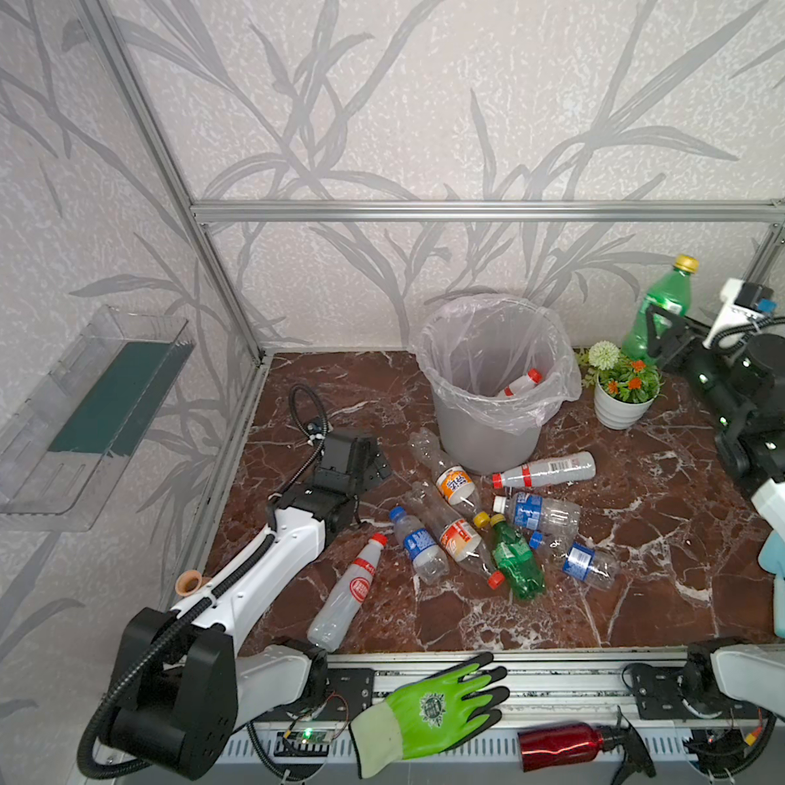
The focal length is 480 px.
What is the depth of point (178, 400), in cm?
96.4
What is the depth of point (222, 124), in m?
0.85
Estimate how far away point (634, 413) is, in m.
1.03
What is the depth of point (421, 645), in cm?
79.8
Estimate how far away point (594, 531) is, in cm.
92.7
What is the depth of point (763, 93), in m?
0.82
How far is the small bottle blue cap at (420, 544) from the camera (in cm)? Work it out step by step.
Endpoints: (398, 505), (441, 583)
Actual span ≈ 16.8 cm
Apparent span = √((441 - 398)² + (583 - 505)²) = 89 px
Distance = focal length × actual span / apparent span = 480 × 16.8 / 89 = 90.6 cm
